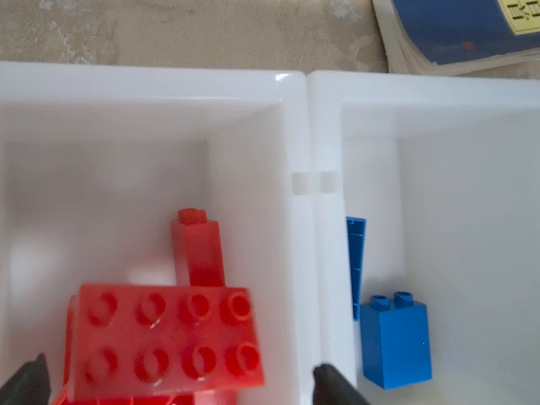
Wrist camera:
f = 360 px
Please report the distance between the lens and the oblong red brick seen at 168,342. Give it in mm. -> ~116 mm.
Check which of the spot at 518,218 and the spot at 341,98 is farther from the camera. -> The spot at 518,218.
How far from the camera would you say the spot at 278,170 is, in mm? -> ~125 mm.
